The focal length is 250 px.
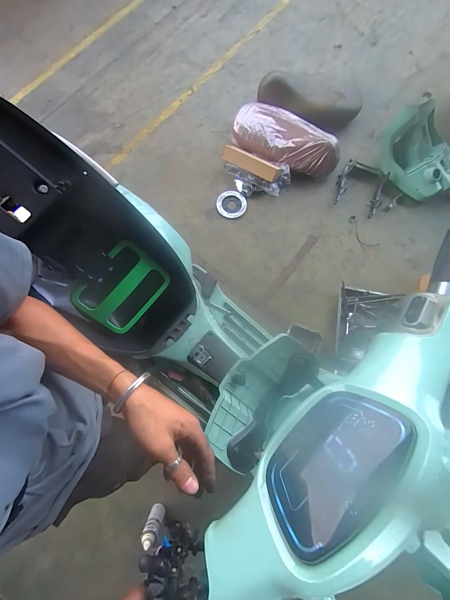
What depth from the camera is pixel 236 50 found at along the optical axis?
5.260 ft

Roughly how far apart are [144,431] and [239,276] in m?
1.180

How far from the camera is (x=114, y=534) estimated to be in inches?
45.67

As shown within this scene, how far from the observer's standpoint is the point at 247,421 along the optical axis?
70.1 cm

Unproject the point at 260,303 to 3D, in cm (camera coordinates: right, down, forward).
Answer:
(19.2, 1.9, 141.0)

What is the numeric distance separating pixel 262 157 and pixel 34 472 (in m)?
1.601

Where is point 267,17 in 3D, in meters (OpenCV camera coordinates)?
(0.274, -1.842, 1.630)

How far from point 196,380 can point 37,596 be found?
1130 mm

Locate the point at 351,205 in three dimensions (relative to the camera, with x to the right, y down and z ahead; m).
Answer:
(0.740, -0.559, 1.517)

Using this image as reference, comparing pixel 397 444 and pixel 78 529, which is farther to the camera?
pixel 78 529

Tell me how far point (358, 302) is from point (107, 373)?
4.422ft

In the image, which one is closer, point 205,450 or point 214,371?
point 205,450

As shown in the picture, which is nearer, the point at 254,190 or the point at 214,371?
the point at 214,371

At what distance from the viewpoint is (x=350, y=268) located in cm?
143.7

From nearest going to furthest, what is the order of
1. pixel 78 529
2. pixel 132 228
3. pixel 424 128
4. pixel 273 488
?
pixel 273 488 → pixel 132 228 → pixel 78 529 → pixel 424 128

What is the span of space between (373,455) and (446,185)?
6.096 feet

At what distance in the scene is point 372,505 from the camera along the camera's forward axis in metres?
0.205

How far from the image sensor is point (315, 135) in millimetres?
1389

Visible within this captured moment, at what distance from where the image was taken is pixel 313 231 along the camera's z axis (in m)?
1.466

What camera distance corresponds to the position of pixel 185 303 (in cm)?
59.5

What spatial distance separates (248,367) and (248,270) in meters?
0.796

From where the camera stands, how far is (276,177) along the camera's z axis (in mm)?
1441

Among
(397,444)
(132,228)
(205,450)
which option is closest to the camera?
(397,444)
